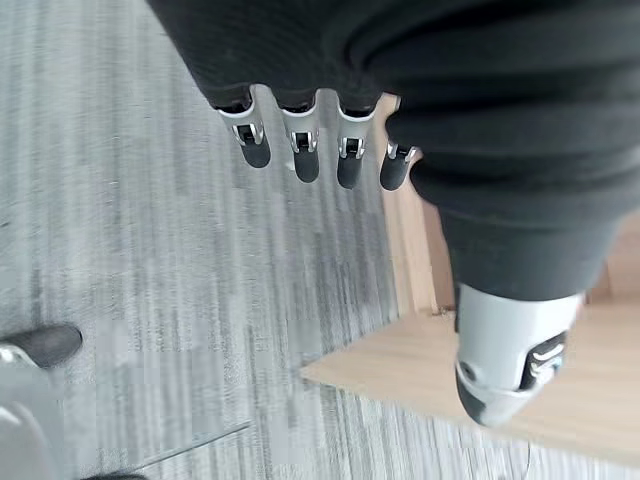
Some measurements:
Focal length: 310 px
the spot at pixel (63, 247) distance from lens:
50.6 centimeters
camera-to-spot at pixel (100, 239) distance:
54.0 centimeters
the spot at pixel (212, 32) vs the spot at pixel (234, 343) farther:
the spot at pixel (234, 343)
